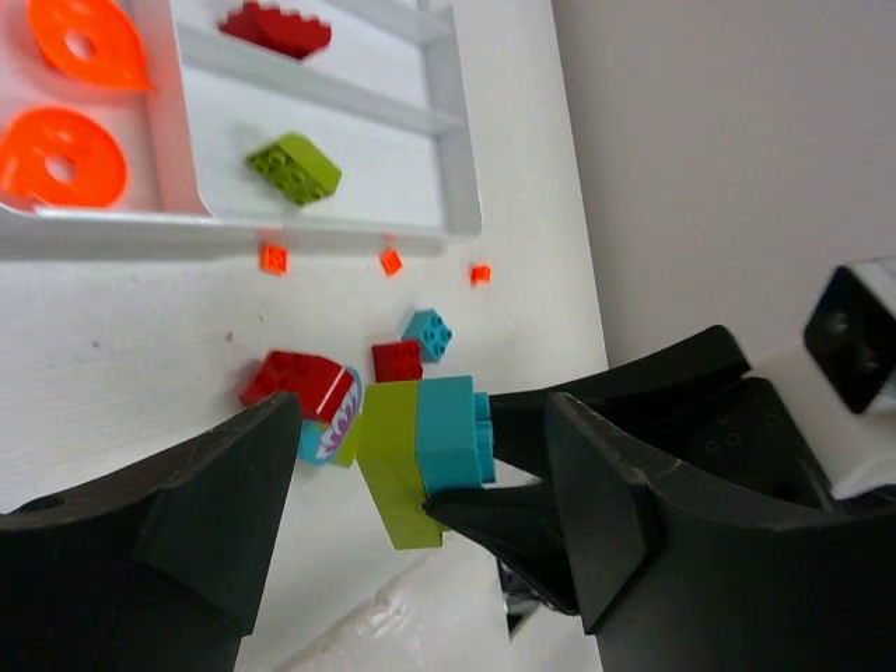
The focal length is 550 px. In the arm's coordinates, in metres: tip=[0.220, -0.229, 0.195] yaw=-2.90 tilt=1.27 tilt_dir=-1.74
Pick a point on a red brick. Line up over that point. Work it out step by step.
Red brick: pixel (396, 360)
Where the gripper would land: (130, 421)
Error right in the image ~ 0.174 m
Error up in the image ~ 0.049 m
Image right, in the arm's axes = (cos(yaw), sin(yaw)) = (cos(-2.90), sin(-2.90)) = (-0.971, -0.239)
Image up, in the arm's axes = (-sin(yaw), cos(yaw)) = (0.239, -0.971)
Move = error right * image right + error up * image up = 0.174 * (-0.971, -0.239) + 0.049 * (0.239, -0.971) = (-0.157, -0.089) m
Target = tip + move = (0.220, -0.229) + (-0.157, -0.089) = (0.063, -0.318) m
Distance to move = sqrt((-0.157)**2 + (-0.089)**2) = 0.180 m
Lined up before moving (within 0.02 m)? 0.180 >= 0.02, so no
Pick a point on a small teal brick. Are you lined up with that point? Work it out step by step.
Small teal brick: pixel (429, 333)
Where the gripper would land: (130, 421)
Error right in the image ~ 0.204 m
Error up in the image ~ 0.072 m
Image right, in the arm's axes = (cos(yaw), sin(yaw)) = (cos(-2.90), sin(-2.90)) = (-0.971, -0.239)
Image up, in the arm's axes = (-sin(yaw), cos(yaw)) = (0.239, -0.971)
Move = error right * image right + error up * image up = 0.204 * (-0.971, -0.239) + 0.072 * (0.239, -0.971) = (-0.181, -0.119) m
Target = tip + move = (0.220, -0.229) + (-0.181, -0.119) = (0.039, -0.348) m
Distance to move = sqrt((-0.181)**2 + (-0.119)**2) = 0.217 m
Lined up (within 0.02 m)? 0.217 >= 0.02, so no
